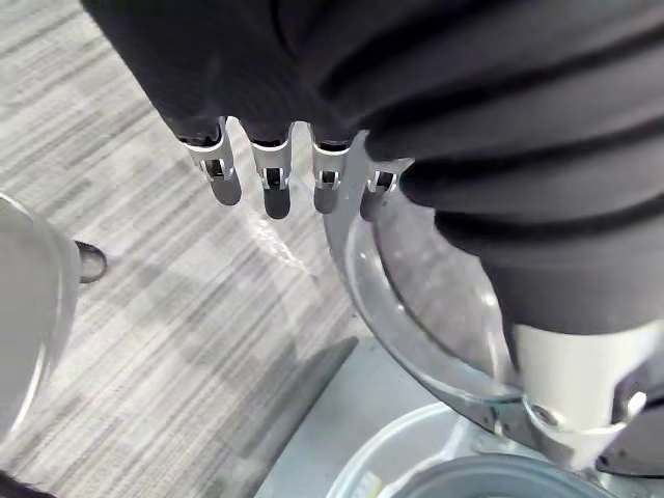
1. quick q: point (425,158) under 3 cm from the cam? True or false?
False.
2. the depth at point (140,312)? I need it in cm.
53.8 cm from the camera.
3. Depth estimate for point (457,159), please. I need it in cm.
About 9.8 cm from the camera.
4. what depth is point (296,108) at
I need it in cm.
Depth: 7.3 cm.
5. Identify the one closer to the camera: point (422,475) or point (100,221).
It's point (422,475).
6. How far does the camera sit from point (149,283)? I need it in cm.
Close to 54.8 cm.
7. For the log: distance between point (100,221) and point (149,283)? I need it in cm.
Looks like 12.7 cm.
